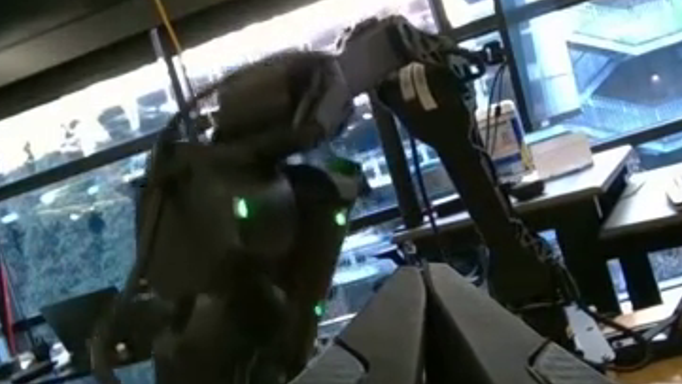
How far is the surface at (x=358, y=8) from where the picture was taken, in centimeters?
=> Depth: 312.4 cm.
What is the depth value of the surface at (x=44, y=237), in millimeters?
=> Somewhere near 3531 mm.
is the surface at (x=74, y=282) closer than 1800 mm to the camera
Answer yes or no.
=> no
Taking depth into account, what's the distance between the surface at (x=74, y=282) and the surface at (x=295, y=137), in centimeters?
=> Looks like 352.2 cm.
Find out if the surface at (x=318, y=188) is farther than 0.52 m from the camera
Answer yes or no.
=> no
